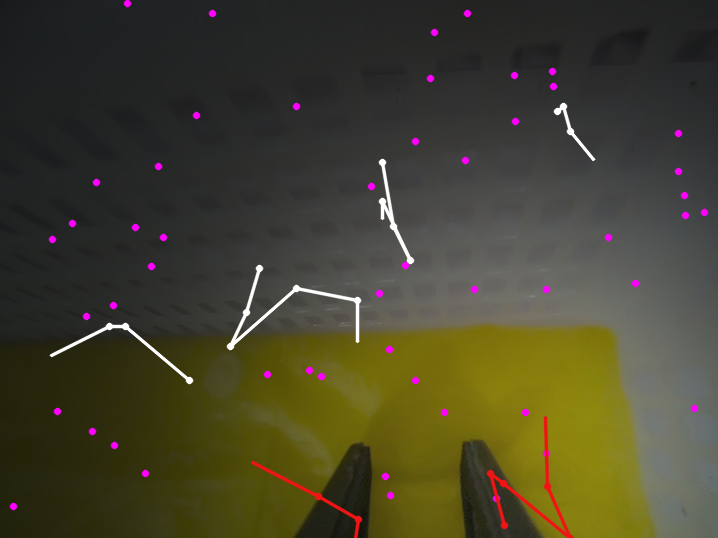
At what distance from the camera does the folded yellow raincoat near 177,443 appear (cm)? 11.3 cm
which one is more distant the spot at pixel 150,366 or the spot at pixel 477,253 the spot at pixel 150,366
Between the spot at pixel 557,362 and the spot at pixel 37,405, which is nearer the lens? the spot at pixel 557,362
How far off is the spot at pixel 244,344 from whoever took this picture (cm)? 12.2 cm
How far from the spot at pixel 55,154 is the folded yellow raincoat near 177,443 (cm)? 9.2 cm
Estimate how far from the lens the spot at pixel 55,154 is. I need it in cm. 7.1 cm
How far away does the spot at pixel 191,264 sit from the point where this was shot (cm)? 9.4 cm
